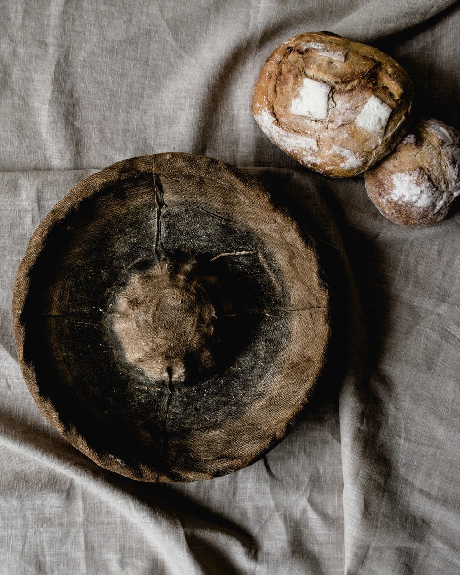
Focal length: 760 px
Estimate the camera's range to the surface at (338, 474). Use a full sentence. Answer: The surface at (338, 474) lies at roughly 1087 mm from the camera.
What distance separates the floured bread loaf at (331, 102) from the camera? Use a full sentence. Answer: In camera coordinates, the floured bread loaf at (331, 102) has a depth of 957 mm.
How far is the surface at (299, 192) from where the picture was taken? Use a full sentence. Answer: The camera is separated from the surface at (299, 192) by 1065 mm.
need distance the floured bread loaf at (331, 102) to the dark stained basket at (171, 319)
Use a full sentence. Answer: distance from the floured bread loaf at (331, 102) to the dark stained basket at (171, 319) is roughly 336 mm
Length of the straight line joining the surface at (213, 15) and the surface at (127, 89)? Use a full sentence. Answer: Going straight from the surface at (213, 15) to the surface at (127, 89) covers 161 mm.
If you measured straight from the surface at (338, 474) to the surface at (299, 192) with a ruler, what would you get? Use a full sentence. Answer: From the surface at (338, 474) to the surface at (299, 192) it is 402 mm.
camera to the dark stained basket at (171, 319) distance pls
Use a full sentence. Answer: Relative to the camera, the dark stained basket at (171, 319) sits at a depth of 931 mm.
